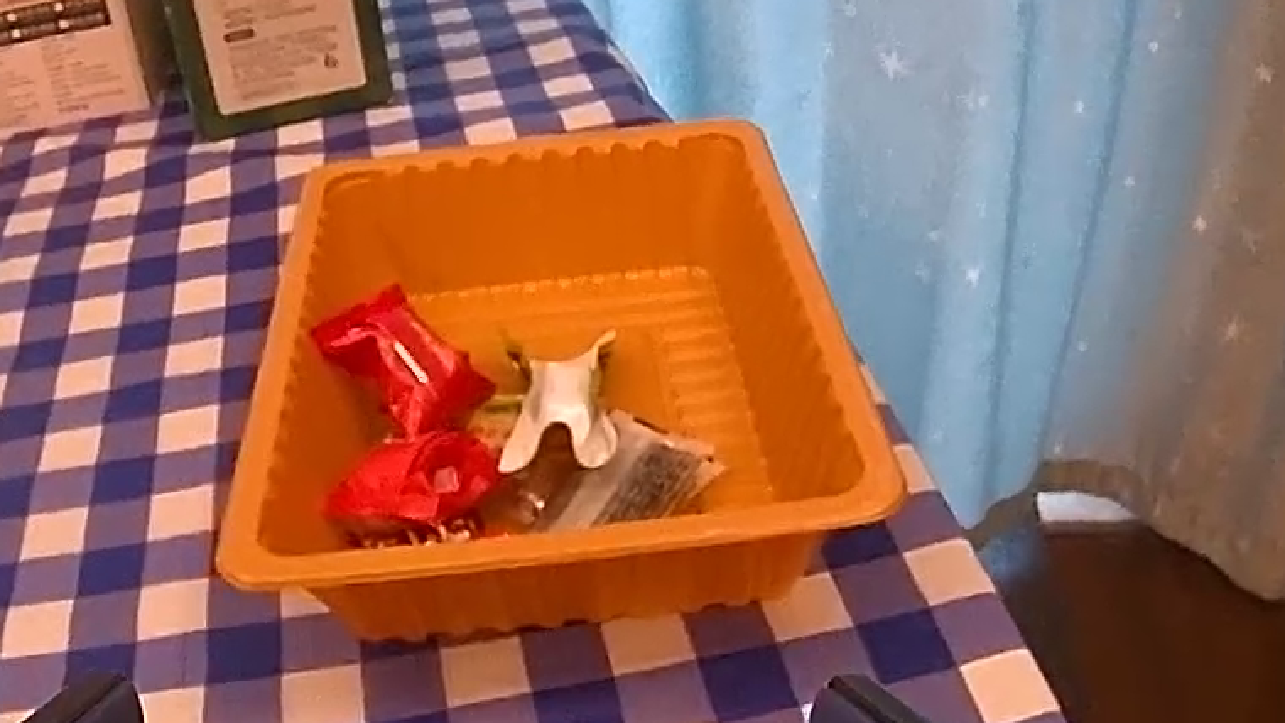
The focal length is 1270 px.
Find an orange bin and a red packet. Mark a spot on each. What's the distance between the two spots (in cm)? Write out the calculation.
Orange bin: at (662, 239), depth ≈ 60.4 cm
Red packet: at (380, 338), depth ≈ 50.6 cm
Offset in the image plane ≈ 13.8 cm
Depth offset = 60.4 − 50.6 = 9.8 cm
Total distance = √(offset in the image plane² + depth offset²) = √(13.8² + 9.8²) = 16.9 cm
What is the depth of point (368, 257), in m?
0.608
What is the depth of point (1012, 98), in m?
1.037
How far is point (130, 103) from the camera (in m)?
0.848
